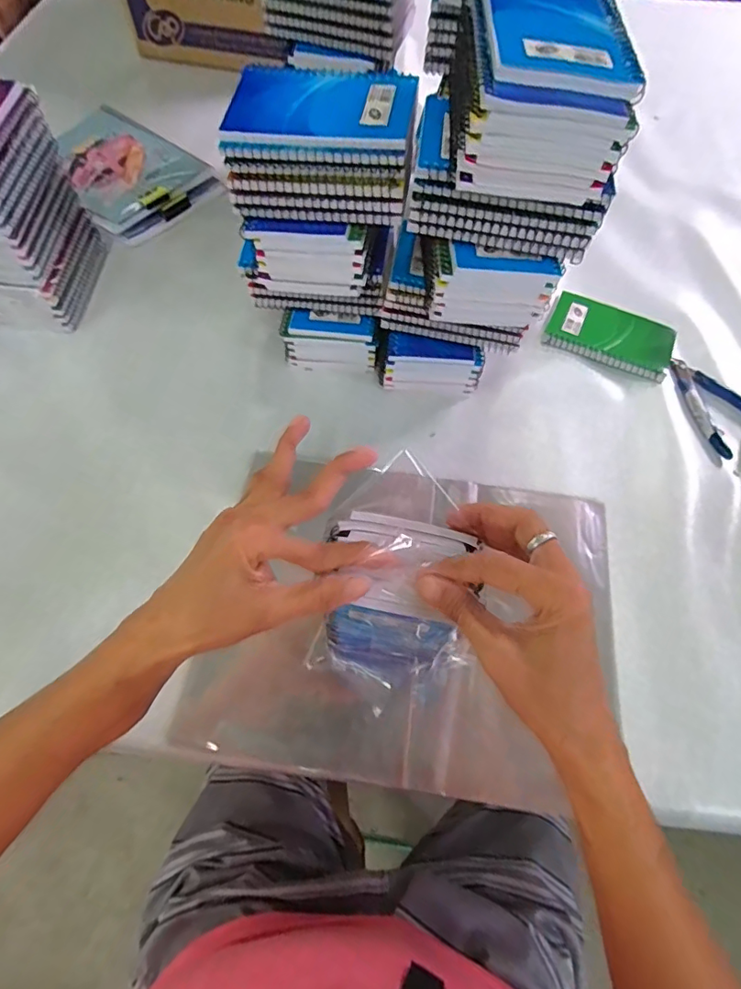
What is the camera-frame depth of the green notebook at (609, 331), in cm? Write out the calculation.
Opposite edges: (549, 315), (671, 358)
Physical size across the line of sight ~ 13.8 cm
Size in the image = sqrt((671 - 549)**2 + (358 - 315)**2) = 129 px
Focal length ~ 520 px
Depth = focal length * physical size / size in the image = 520 * 13.8 / 129 = 55.6 cm
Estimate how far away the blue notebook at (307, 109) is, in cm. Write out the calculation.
Opposite edges: (227, 108), (416, 110)
Physical size across the line of sight ~ 13.3 cm
Size in the image = sqrt((416 - 227)**2 + (110 - 108)**2) = 189 px
Depth = focal length * physical size / size in the image = 520 * 13.3 / 189 = 36.6 cm
